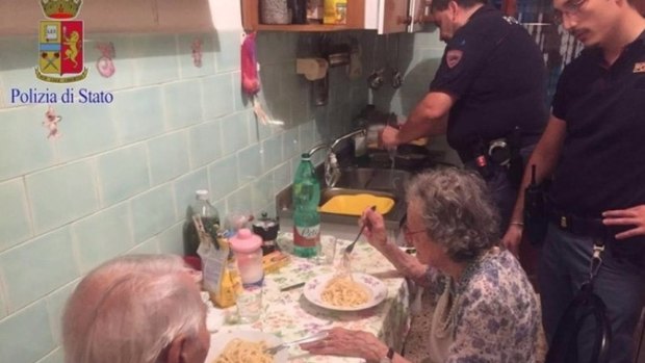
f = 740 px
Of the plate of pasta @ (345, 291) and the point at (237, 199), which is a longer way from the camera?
The point at (237, 199).
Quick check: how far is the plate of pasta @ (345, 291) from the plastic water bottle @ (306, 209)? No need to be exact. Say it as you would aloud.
Thirty-eight centimetres.
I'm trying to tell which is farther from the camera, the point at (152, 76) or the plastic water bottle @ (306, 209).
The plastic water bottle @ (306, 209).
